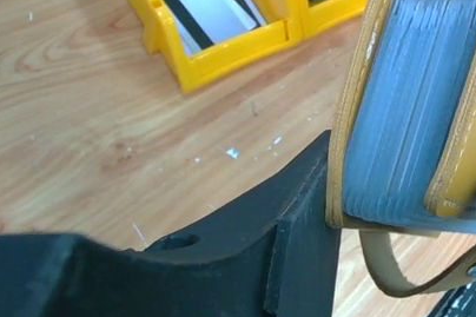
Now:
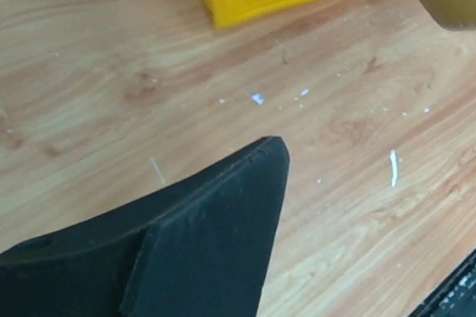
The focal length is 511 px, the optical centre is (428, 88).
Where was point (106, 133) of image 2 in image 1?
[87, 206]
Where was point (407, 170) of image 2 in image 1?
hidden
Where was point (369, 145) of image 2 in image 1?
hidden
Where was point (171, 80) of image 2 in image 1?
[146, 147]
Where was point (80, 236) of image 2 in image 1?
on the gripper
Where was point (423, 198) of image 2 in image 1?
hidden
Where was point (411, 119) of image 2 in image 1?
hidden
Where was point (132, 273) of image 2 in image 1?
on the gripper
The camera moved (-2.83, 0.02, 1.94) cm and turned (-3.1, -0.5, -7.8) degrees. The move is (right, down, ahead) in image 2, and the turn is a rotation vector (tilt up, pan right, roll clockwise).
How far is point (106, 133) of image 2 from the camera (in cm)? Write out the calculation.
In image 1: (87, 206)
Lens distortion: too large to triangulate
Estimated depth ≈ 35.7 cm
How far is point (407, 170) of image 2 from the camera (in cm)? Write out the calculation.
In image 1: hidden, so can't triangulate
Estimated depth ≈ 47.7 cm
